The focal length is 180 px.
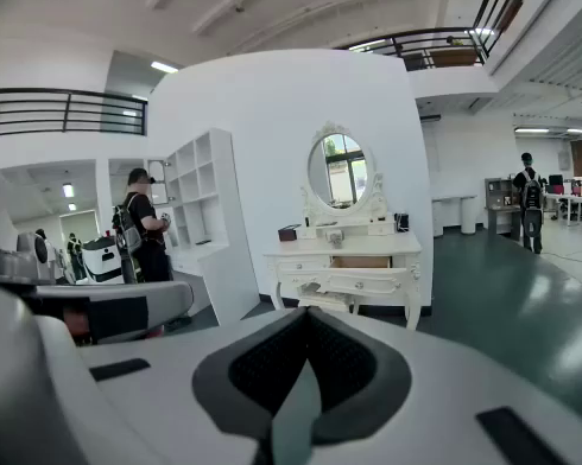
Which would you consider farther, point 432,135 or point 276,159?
point 432,135

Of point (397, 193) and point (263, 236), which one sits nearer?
point (397, 193)

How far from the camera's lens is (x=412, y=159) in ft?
3.245

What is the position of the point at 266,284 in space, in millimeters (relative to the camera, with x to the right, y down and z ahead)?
(-263, 553, 1901)

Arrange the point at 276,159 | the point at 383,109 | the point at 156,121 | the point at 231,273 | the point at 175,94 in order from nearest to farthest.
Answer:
the point at 383,109, the point at 276,159, the point at 231,273, the point at 175,94, the point at 156,121

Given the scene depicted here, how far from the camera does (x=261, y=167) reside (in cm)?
158.5

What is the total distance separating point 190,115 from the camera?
6.167ft

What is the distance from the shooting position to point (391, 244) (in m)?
0.868

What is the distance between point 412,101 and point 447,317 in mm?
1647

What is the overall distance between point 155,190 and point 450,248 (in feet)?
13.703

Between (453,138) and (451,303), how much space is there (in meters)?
3.013

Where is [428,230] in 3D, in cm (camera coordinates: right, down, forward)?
(94.2, -0.1, 103.5)

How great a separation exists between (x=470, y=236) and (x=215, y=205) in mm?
3999

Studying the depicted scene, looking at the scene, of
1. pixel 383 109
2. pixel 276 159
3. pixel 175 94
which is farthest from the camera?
pixel 175 94

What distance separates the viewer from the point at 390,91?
930mm

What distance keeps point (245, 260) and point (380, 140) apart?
1.647 metres

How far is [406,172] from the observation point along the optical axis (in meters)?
1.025

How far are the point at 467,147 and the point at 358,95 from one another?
2988 millimetres

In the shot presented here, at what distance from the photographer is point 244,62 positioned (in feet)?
4.567

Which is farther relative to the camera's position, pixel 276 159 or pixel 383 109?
pixel 276 159

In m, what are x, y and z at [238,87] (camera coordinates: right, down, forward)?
(-0.573, -1.464, 1.488)

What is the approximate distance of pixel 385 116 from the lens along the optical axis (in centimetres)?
99.2

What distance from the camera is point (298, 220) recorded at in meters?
1.513
